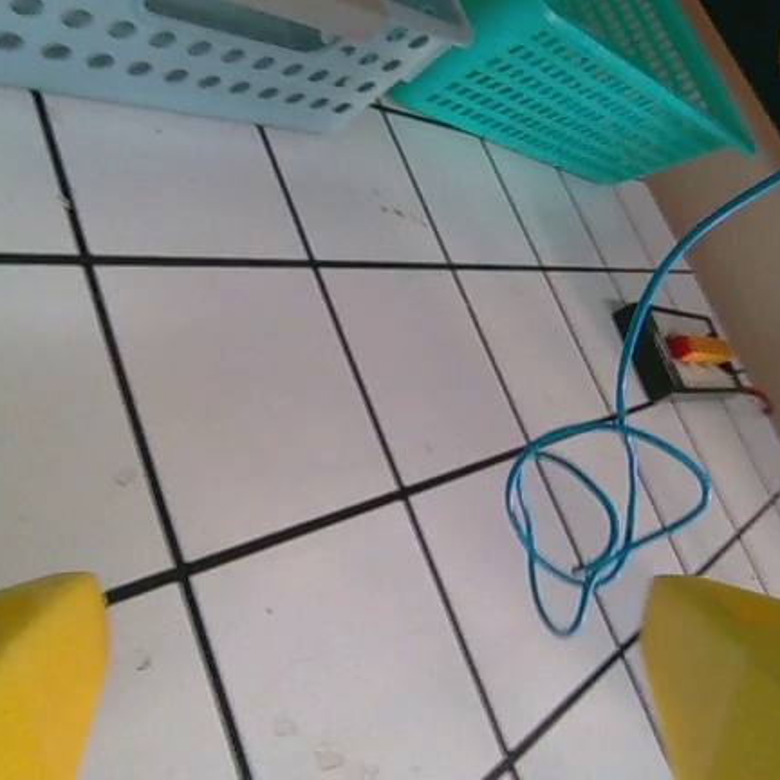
| the pale blue basket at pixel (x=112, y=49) relative to gripper | Left: 82 millimeters, up: 58 millimeters, forward: 176 millimeters |
